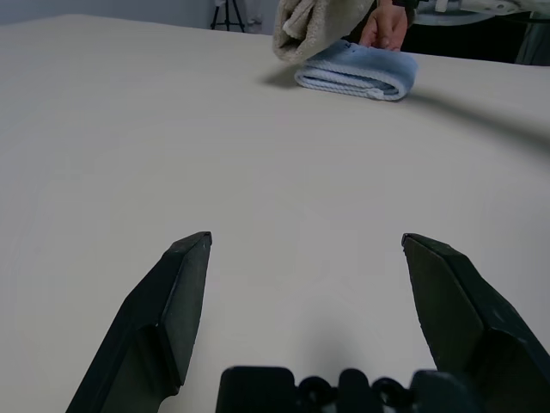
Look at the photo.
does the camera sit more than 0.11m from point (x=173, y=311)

No.

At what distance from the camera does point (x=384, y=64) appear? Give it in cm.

51.9cm.

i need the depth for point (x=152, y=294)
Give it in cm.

8.3cm.

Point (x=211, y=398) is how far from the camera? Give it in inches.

6.6in.

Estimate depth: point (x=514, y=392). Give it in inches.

2.6in.

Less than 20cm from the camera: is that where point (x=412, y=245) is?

Yes.

